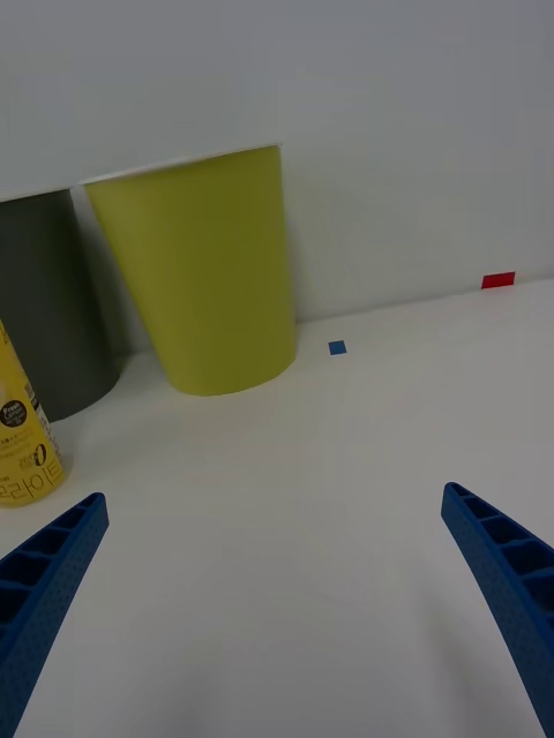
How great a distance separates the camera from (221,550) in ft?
0.95

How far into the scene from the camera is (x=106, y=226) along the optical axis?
0.42 meters

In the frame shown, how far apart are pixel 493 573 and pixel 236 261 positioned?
13.96 inches

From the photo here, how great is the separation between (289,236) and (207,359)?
0.22 metres

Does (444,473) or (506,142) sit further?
(506,142)

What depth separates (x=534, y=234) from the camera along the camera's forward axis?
591mm

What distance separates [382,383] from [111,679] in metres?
0.32

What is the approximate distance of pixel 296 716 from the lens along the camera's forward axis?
0.20 meters

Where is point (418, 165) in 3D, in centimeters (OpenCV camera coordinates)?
(17.4, -24.9, 54.6)

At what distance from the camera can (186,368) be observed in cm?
47.5

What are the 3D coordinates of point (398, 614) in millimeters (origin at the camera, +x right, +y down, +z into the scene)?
(63, 125, 230)

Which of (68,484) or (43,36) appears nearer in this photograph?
(68,484)

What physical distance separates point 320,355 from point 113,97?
37.5 cm

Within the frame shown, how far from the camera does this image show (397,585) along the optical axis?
24.5cm

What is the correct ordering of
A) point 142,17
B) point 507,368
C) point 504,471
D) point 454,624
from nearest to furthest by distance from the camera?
point 454,624, point 504,471, point 507,368, point 142,17

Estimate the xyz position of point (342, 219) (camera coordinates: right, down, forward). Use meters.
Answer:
(0.085, -0.191, 0.574)

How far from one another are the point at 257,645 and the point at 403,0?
1.972ft

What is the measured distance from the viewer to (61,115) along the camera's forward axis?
1.681 ft

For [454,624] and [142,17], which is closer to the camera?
[454,624]

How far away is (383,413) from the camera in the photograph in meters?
0.40

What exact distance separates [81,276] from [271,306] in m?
0.21

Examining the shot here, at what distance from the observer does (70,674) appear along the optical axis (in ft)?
0.76

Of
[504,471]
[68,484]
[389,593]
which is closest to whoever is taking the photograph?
[389,593]
